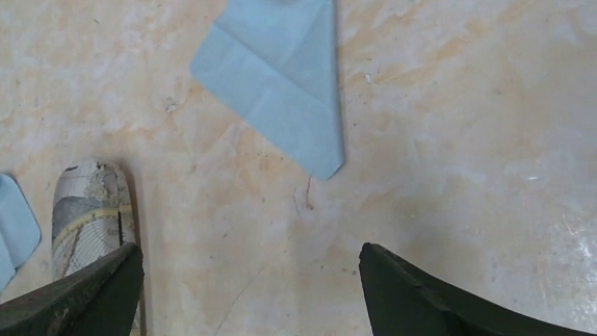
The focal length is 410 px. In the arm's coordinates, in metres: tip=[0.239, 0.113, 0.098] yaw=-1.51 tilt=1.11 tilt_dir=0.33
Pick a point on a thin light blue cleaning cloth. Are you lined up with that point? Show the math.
Thin light blue cleaning cloth: at (265, 59)
Where the gripper would land if lowered straight down: (329, 256)
Error right in the picture ≈ -0.037 m
Error up in the picture ≈ 0.123 m
Picture right, in the arm's axes = (cos(yaw), sin(yaw)) = (cos(-1.51), sin(-1.51)) = (0.061, -0.998)
Picture up, in the arm's axes = (-sin(yaw), cos(yaw)) = (0.998, 0.061)
Move = error right · picture right + error up · picture up = -0.037 · (0.061, -0.998) + 0.123 · (0.998, 0.061) = (0.120, 0.044) m
New position = tip + move = (0.239, 0.113) + (0.120, 0.044) = (0.359, 0.157) m
Distance to move = √(0.120² + 0.044²) = 0.128 m
Lined up (within 0.02 m)? 0.128 ≥ 0.02, so no
